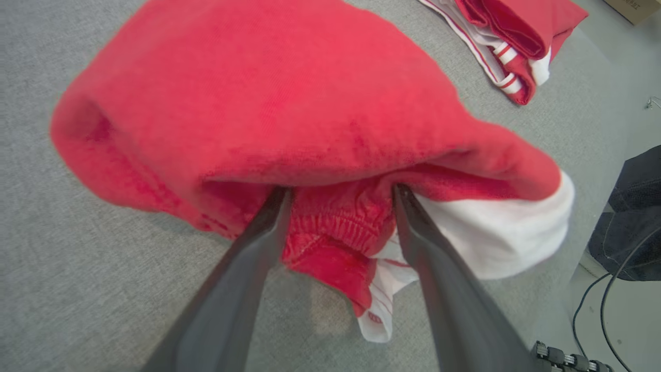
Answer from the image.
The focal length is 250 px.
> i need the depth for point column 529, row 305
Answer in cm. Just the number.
18
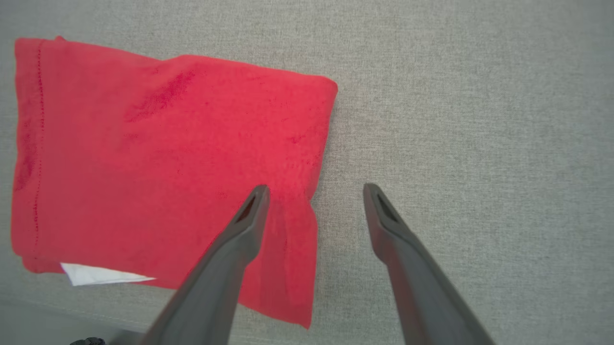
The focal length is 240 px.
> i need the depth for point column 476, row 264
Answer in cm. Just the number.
15
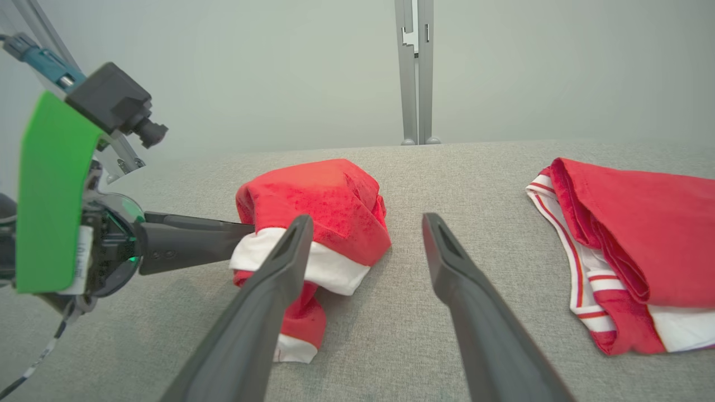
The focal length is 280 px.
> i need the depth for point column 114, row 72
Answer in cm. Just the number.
14
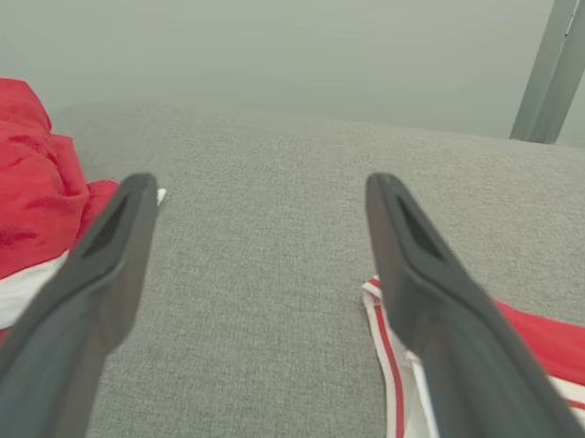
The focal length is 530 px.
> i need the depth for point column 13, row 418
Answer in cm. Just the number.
6
